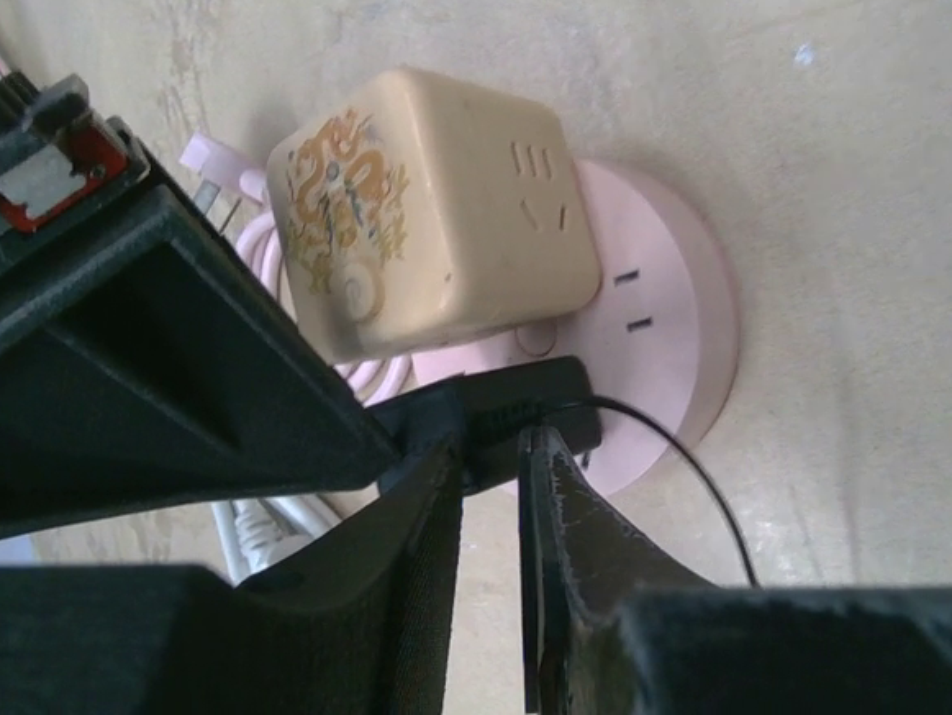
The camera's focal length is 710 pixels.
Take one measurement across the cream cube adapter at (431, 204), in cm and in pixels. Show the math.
True span ≈ 7.3 cm
Opposite edges: (283, 245), (573, 166)
Apparent span = sqrt((573 - 283)^2 + (245 - 166)^2) = 301 px
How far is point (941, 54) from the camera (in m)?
0.164
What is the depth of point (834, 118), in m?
0.179
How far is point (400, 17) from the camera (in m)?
0.260
